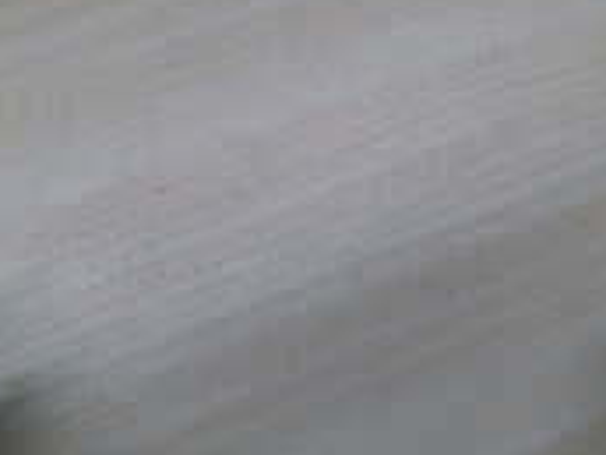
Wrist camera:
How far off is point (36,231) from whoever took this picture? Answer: The image puts point (36,231) at a depth of 160 mm.
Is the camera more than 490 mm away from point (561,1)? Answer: No
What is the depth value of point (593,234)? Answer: Point (593,234) sits 166 mm from the camera.
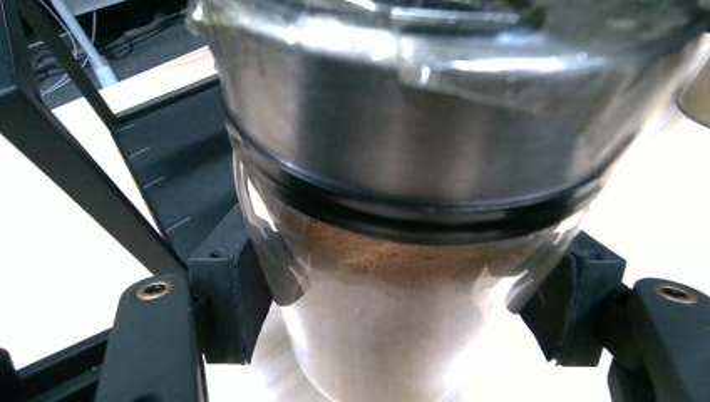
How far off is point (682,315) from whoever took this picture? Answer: The image puts point (682,315) at a depth of 58 mm.
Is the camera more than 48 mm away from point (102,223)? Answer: Yes
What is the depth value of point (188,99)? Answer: Point (188,99) sits 338 mm from the camera.
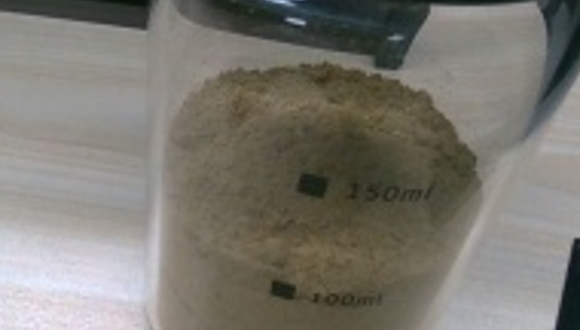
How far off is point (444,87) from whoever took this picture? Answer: The image puts point (444,87) at a depth of 100 mm.
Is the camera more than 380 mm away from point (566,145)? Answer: No
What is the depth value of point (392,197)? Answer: Point (392,197) sits 110 mm from the camera.
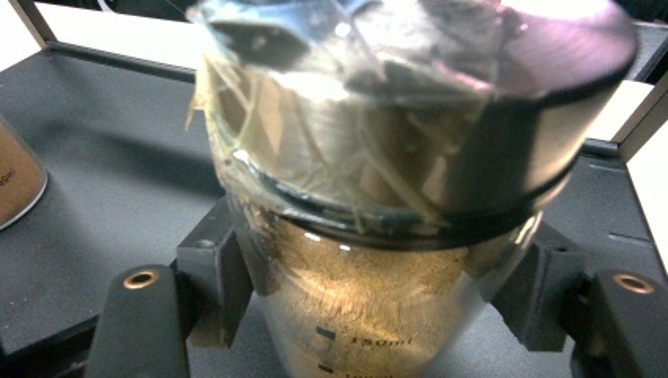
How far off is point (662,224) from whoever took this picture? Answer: The image puts point (662,224) at a depth of 203 mm.
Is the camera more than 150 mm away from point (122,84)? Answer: Yes
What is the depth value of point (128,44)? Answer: Point (128,44) sits 340 mm from the camera.
